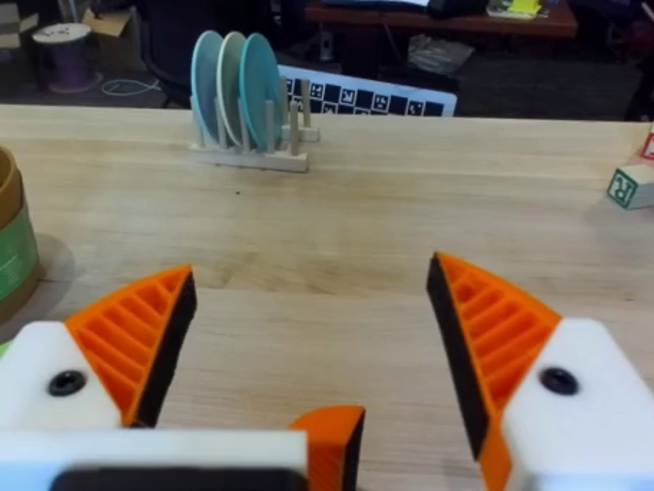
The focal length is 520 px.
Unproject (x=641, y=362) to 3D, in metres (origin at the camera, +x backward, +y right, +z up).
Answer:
(-0.365, 0.211, -0.079)

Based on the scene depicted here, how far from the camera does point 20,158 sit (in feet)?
1.798

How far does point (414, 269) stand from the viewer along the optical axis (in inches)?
16.88

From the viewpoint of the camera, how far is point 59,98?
2.697 metres

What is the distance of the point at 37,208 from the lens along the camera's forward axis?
1.572ft

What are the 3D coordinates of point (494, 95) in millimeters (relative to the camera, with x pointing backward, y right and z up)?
(-2788, 874, 790)

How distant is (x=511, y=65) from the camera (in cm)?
313.6

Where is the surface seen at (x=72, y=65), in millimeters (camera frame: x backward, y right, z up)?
(-2738, -1373, 974)

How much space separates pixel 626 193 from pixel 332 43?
2.217m

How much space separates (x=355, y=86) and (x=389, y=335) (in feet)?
4.150

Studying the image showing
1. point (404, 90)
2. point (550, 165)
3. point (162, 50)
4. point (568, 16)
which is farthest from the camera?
point (162, 50)

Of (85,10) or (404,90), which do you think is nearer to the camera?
(404,90)

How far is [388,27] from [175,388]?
128.8 centimetres

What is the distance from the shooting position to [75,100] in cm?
267.9

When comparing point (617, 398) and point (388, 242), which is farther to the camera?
point (388, 242)

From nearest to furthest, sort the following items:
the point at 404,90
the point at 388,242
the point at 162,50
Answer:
the point at 388,242 < the point at 404,90 < the point at 162,50

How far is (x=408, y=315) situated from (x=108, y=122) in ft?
1.463

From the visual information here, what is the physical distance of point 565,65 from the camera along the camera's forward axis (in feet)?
10.312

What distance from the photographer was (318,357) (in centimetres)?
35.7

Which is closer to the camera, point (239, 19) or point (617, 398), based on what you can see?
point (617, 398)

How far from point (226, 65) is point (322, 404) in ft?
1.065

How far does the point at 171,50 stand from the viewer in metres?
1.701

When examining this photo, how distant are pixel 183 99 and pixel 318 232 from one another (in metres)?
1.504
